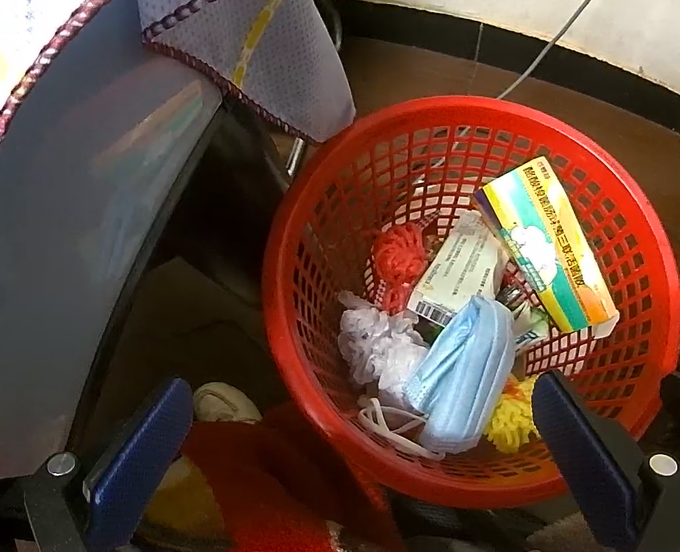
Q: Is the gap between the camera and the yellow-green box at pixel (549, 245) smaller than 410 mm? (Y/N)
A: Y
Q: Estimate the distance from the camera to the white carton at pixel (454, 272). Measure in millimeters. Number only.
A: 228
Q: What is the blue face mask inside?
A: The blue face mask is inside a red plastic basket.
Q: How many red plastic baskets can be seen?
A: One
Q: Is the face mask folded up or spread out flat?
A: The face mask is folded up.
Q: In terms of depth, which comes first from the camera: the blue face mask at pixel (461, 374) or point (562, 336)?
A: blue face mask at pixel (461, 374)
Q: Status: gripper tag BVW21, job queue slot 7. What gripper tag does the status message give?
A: BVW21
